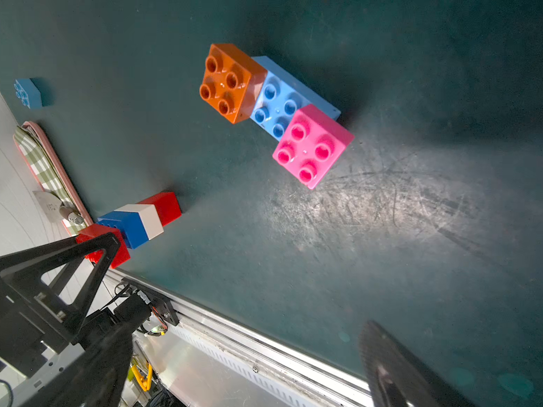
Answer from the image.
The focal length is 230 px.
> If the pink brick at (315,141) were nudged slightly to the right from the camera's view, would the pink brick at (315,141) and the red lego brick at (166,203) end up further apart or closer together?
Further apart
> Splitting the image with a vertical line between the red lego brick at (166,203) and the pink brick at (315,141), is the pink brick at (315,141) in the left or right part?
Right
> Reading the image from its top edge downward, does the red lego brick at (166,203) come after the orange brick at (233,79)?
Yes
